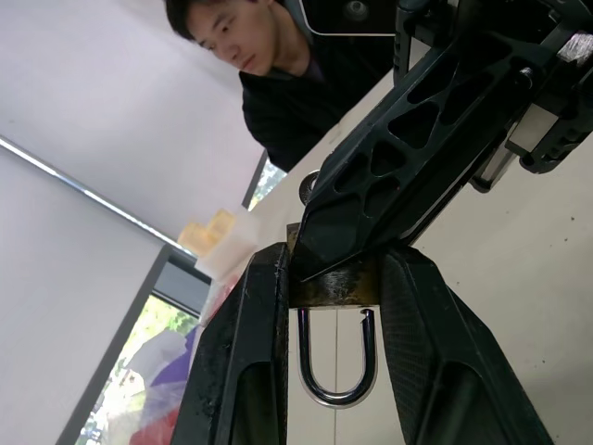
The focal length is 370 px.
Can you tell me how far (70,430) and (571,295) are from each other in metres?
0.705

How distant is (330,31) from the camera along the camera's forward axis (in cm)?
12.9

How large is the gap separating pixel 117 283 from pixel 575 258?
864mm

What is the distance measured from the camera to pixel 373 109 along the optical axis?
3.85 inches

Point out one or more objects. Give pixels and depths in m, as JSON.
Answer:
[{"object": "brass padlock", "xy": [335, 283], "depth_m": 0.089}, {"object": "person", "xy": [278, 82], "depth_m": 0.885}]

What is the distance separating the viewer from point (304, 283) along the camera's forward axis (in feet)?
0.296

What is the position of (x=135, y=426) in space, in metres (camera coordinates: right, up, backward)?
(-0.177, -0.223, -0.395)

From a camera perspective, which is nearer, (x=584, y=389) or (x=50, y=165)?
(x=584, y=389)

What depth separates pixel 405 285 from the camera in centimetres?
7.2

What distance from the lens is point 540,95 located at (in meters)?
0.091

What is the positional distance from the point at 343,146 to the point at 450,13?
0.046m

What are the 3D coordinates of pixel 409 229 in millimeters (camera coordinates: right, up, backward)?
(27, -1, -87)

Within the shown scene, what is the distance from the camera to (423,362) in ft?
0.205

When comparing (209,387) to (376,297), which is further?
(376,297)

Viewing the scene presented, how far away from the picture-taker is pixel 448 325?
0.208 ft

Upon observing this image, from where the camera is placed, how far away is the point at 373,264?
88 millimetres

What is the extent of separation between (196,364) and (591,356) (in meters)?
0.190
